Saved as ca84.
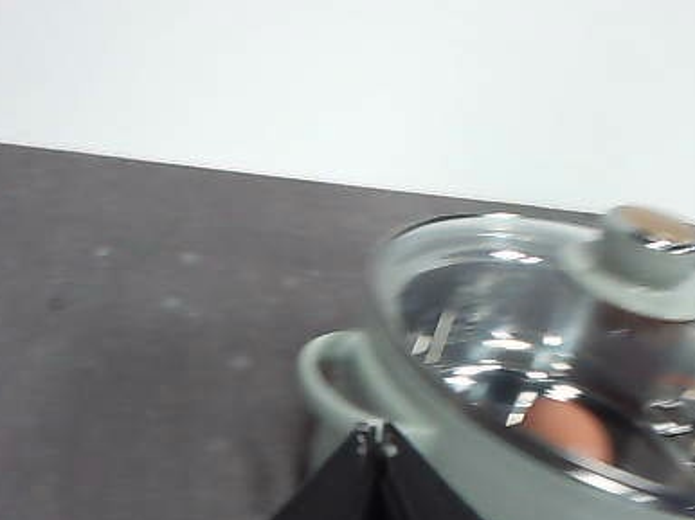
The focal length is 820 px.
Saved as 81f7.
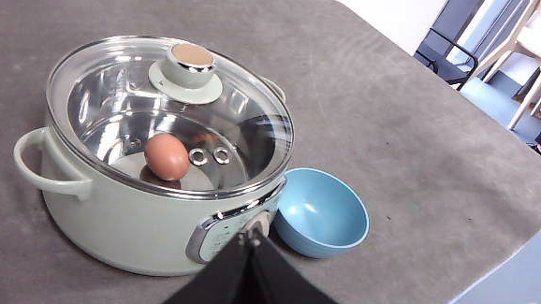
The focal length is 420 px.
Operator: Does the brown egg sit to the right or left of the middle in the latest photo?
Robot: left
